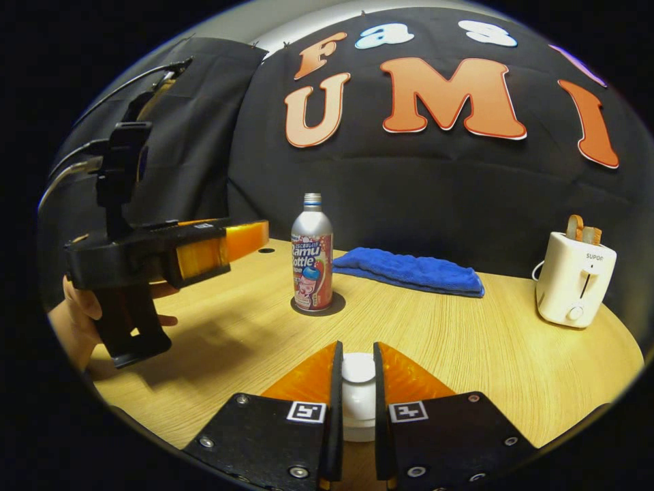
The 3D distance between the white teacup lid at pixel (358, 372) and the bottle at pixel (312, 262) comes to 0.209 m.
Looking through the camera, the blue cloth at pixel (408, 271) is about 0.427 m away.
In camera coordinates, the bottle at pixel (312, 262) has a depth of 0.304 m.
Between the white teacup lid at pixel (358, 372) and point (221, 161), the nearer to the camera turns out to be the white teacup lid at pixel (358, 372).
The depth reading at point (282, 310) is 0.327 m.
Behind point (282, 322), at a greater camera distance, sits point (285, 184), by 0.473 m.
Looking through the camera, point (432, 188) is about 0.469 m away.
